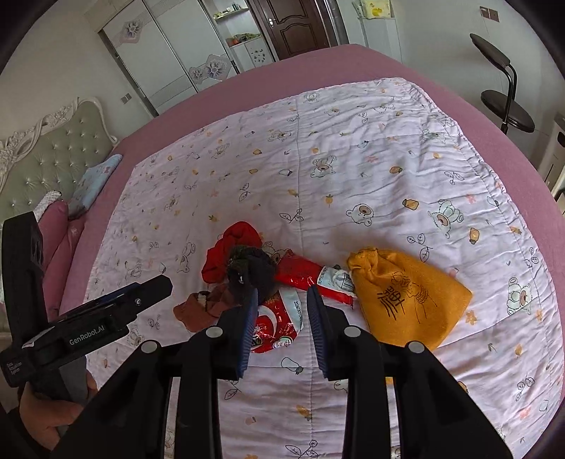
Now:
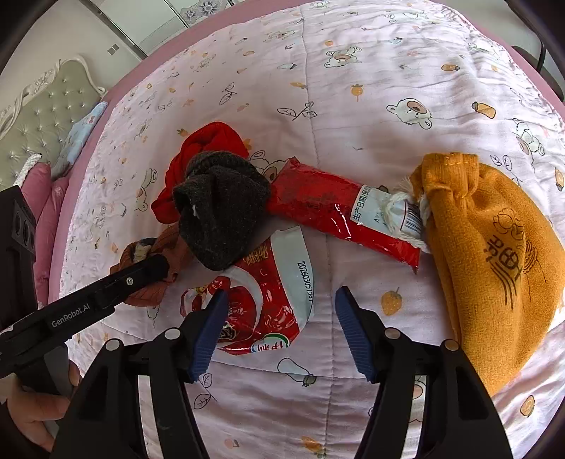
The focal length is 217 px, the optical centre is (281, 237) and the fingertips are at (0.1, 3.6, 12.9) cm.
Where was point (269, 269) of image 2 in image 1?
[280, 305]
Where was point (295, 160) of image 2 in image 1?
[290, 251]
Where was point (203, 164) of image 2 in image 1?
[242, 253]
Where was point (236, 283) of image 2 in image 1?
[262, 313]
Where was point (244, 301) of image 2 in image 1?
[266, 322]
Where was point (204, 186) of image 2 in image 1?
[244, 266]
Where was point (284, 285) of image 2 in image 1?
[287, 312]
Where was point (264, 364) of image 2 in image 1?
[273, 363]
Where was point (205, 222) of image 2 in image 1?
[246, 285]
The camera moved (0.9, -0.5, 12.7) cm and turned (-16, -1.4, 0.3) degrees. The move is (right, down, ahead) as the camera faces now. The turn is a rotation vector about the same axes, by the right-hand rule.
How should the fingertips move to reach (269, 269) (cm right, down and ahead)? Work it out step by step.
In image 1: (280, 305)
Lens distortion: too large to triangulate
Depth ≈ 11.4 cm
Right of the camera = (x − centre x) × depth ÷ focal length = (269 − 281) × 11.4 ÷ 217 = -0.6 cm
Down from the camera = (y − centre y) × depth ÷ focal length = (269 − 237) × 11.4 ÷ 217 = 1.7 cm
Offset = (right, down, depth) − fingertips = (-0.6, 1.7, 11.4) − (0.1, 3.6, 12.9) = (-0.7, -1.9, -1.5) cm
Between the fingers? no
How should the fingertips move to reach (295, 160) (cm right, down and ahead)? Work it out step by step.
In image 1: (290, 251)
Lens distortion: too large to triangulate
Depth ≈ 14.7 cm
Right of the camera ≈ 1.0 cm
Down from the camera ≈ -5.4 cm
Offset = (right, down, depth) − fingertips = (1.0, -5.4, 14.7) − (0.1, 3.6, 12.9) = (0.9, -9.0, 1.8) cm
Between the fingers? no
